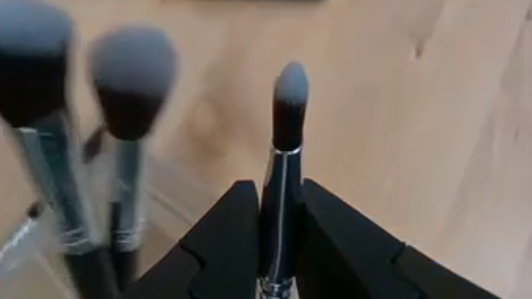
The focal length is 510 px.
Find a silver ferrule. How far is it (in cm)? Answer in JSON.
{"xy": [44, 139], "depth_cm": 11.0}
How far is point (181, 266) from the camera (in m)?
0.066
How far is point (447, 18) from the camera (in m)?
0.274
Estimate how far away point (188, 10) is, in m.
0.242
